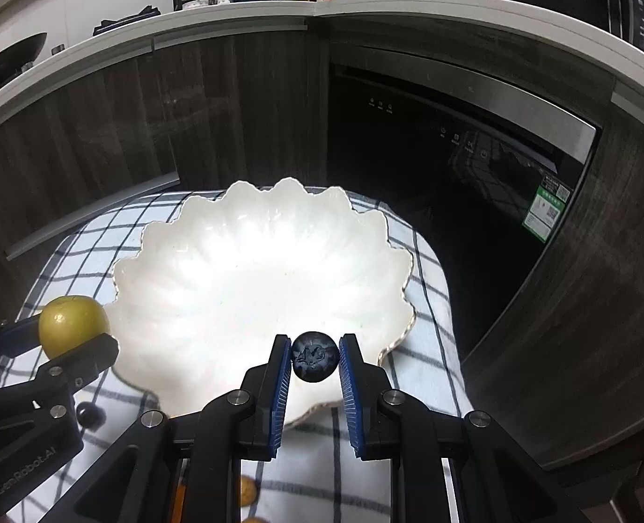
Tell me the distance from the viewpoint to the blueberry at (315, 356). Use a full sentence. The depth of the blueberry at (315, 356) is 10.4 centimeters.
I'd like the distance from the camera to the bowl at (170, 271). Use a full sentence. In camera coordinates, the bowl at (170, 271) has a depth of 29.8 centimeters.
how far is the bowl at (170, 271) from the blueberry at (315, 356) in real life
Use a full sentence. The 3D distance between the blueberry at (315, 356) and the bowl at (170, 271) comes to 26.0 centimeters.
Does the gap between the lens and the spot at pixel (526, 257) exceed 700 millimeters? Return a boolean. false
